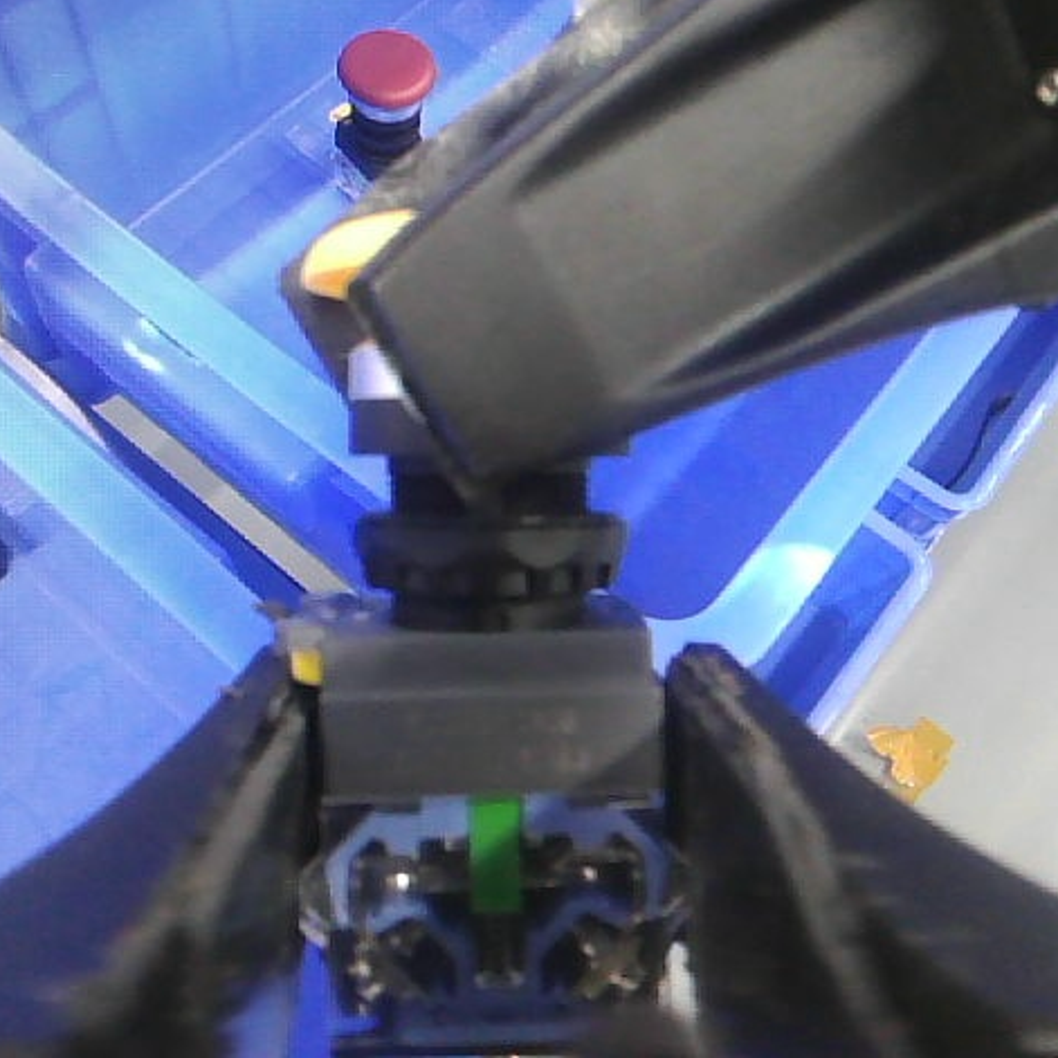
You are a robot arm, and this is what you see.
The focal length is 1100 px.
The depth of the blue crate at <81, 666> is 15.4 inches.
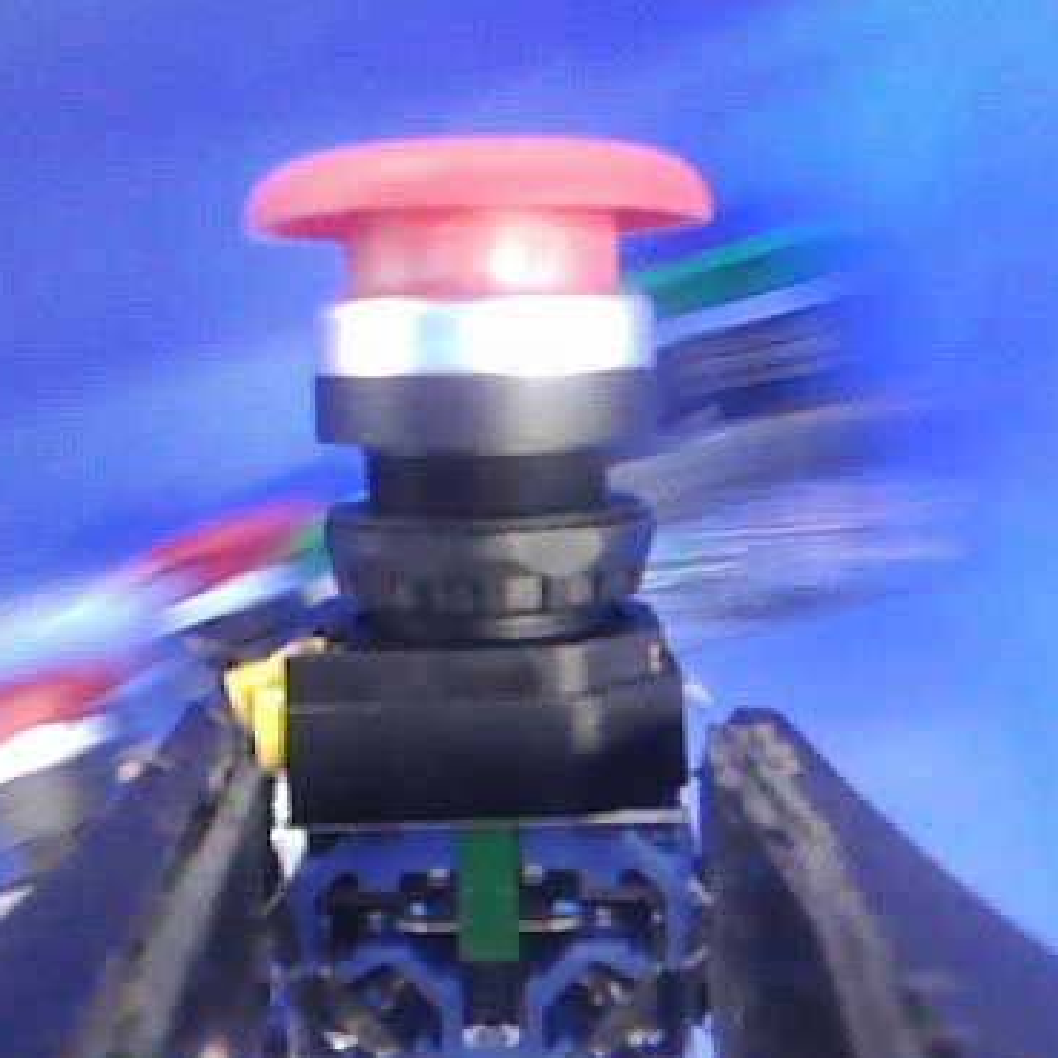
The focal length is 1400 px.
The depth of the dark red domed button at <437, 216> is 4.2 inches.
